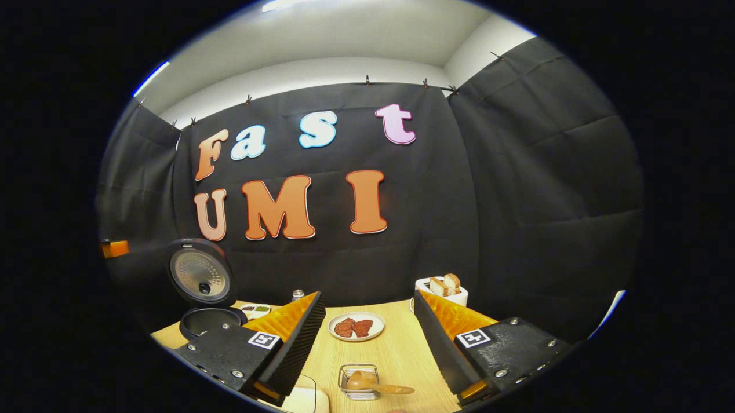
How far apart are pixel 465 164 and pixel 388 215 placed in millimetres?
499

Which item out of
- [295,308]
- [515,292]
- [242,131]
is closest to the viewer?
[295,308]

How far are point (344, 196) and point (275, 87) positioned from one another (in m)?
0.97

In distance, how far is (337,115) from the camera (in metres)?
0.83

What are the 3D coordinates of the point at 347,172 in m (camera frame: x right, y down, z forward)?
(-0.089, -0.170, 0.812)

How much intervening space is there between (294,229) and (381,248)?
39.7 cm

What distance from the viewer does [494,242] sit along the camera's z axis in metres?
0.69

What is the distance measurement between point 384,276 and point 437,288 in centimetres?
36.2

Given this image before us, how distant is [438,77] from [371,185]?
41.50 inches

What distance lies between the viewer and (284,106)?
825 mm

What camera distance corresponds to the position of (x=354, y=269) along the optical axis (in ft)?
2.58

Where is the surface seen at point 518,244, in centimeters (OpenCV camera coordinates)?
(61.6, 17.2, 55.9)

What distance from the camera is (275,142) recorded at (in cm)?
80.1

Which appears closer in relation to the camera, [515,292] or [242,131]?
[515,292]

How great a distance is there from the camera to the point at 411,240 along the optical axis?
80.7cm

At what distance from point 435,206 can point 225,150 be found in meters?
1.18

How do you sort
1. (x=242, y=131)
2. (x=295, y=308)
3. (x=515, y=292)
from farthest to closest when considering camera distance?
(x=242, y=131) → (x=515, y=292) → (x=295, y=308)

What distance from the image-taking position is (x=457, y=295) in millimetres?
417

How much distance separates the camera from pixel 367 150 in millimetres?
828

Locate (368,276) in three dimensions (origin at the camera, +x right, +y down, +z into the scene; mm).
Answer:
(6, 360, 787)

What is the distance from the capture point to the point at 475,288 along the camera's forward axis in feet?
2.47

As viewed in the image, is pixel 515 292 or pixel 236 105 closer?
pixel 515 292
